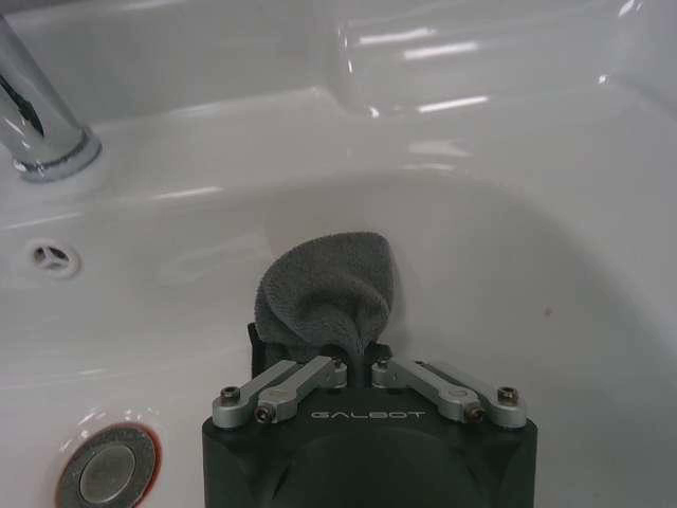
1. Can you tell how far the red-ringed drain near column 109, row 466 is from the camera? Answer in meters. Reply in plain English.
The distance from the camera to the red-ringed drain near column 109, row 466 is 0.266 m.
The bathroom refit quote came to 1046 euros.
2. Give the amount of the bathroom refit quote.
1046 euros
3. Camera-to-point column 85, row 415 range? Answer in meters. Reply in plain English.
From the lens, point column 85, row 415 is about 0.282 m away.
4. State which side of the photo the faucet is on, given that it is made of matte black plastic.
Left side; it's shiny chrome, not matte black.
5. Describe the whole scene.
A black gripper with silver finger linkages holds a dark grey cloth inside a glossy white sink. A chrome faucet base is at the upper left, with a small overflow hole below it and a round metal drain at the lower left. Bright reflections of lights show on the sink's surface.
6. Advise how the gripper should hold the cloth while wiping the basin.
Pinch it firmly and wipe gently.
